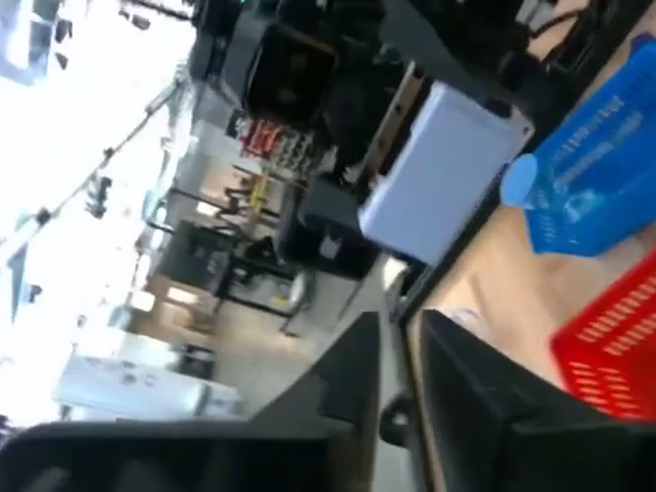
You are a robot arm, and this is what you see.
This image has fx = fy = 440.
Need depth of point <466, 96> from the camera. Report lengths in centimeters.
Roughly 15.1 cm.
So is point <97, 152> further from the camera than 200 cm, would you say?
yes
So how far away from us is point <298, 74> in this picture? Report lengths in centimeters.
About 22.0 cm.
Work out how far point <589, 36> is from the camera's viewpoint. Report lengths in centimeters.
Its depth is about 44.7 cm.
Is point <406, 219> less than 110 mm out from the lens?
no
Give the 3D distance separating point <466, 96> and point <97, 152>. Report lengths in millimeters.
approx 4332 mm
